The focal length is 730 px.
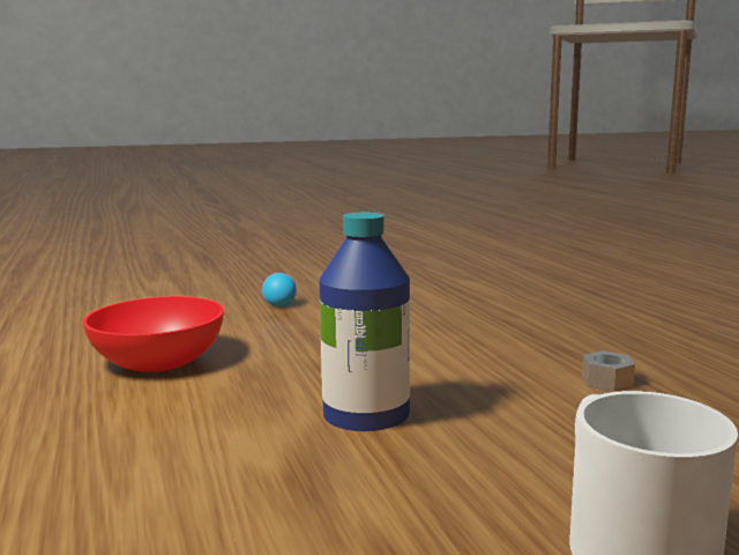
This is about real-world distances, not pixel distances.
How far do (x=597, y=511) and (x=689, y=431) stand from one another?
3.07 inches

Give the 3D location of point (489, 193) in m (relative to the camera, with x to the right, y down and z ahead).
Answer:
(0.304, -0.213, 1.851)

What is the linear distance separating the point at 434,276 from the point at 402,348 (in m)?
0.47

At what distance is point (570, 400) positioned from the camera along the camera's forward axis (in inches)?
23.15

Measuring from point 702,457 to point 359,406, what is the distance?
0.26 metres

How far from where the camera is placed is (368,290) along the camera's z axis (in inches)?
20.27

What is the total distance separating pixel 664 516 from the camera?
1.126 feet

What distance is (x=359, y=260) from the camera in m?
0.52

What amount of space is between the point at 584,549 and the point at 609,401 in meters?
0.08

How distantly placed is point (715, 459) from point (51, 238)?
121.8 centimetres

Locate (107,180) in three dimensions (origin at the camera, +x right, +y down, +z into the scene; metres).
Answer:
(-0.779, -0.287, 2.212)

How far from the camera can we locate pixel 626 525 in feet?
1.15

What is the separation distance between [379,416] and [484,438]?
0.08m

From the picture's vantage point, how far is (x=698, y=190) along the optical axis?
1882 mm

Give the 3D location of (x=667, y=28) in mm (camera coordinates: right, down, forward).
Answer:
(907, -756, 2191)

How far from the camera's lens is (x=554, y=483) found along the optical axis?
0.46 m

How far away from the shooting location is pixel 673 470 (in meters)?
0.34

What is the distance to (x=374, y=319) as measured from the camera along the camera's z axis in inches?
20.49
